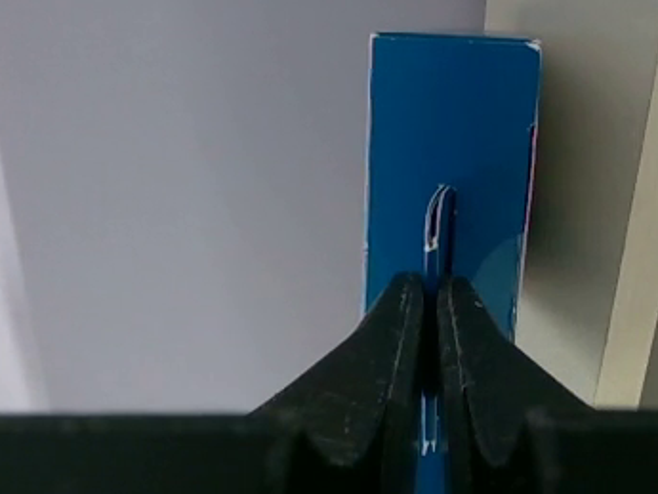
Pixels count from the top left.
Q: How far is pixel <416, 20> located from pixel <281, 147>? I need it in cm.
A: 10.1
Q: How far is pixel <615, 395> located from pixel <41, 206>? I need it in cm.
A: 32.9
Q: How far is pixel <119, 102> located from pixel <637, 344>? I need it in cm.
A: 29.5
Q: In this photo, does pixel <416, 20> lie less than 77 centimeters from the point the shot was taken from?
A: Yep.
Q: Find the distance between pixel <281, 147> and the camera. I need it in cm.
A: 41.8
